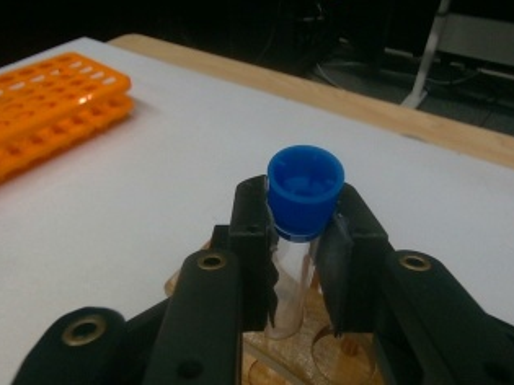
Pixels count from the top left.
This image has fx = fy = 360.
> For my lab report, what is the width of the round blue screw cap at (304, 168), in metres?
0.015m
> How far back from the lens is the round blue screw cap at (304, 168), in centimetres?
8.3cm
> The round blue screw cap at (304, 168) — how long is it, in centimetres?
2.3cm
